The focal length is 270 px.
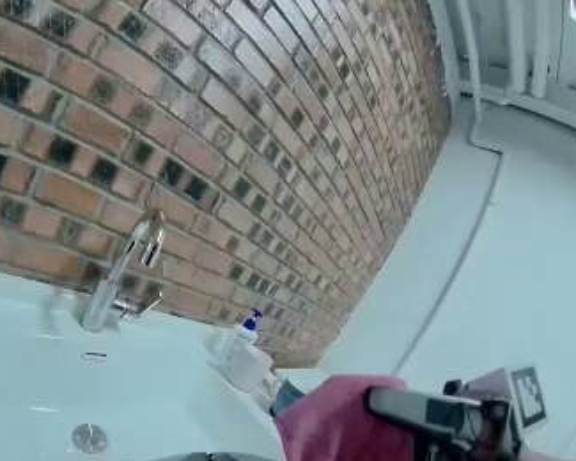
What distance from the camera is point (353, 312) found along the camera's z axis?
5.147ft

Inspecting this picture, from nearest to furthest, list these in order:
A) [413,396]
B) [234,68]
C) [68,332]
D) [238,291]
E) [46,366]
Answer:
[413,396]
[46,366]
[68,332]
[234,68]
[238,291]

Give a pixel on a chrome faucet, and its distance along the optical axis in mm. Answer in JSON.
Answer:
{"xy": [101, 302], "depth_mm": 388}

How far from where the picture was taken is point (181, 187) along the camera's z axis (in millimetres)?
542

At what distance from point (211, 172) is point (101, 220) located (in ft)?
0.842

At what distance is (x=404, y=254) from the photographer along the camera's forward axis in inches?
61.64

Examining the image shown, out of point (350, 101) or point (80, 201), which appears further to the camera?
point (350, 101)

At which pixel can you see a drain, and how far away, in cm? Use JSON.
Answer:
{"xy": [91, 437], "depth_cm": 20.0}

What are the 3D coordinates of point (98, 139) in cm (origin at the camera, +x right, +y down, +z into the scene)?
(-30.1, -17.7, 39.0)

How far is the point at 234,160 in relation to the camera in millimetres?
623

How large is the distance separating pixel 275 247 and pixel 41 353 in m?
0.669

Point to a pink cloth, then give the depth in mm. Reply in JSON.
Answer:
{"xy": [351, 429], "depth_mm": 190}

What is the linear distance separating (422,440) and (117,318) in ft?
1.737

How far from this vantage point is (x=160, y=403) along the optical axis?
0.343 m

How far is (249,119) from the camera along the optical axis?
62.1cm

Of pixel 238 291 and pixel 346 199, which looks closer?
pixel 238 291

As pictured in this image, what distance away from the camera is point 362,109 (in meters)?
0.933

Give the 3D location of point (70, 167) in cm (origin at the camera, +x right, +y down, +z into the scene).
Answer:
(-34.5, -13.2, 36.3)

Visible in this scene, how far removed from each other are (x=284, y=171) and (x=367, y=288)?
1.036 metres

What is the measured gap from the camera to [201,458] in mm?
70
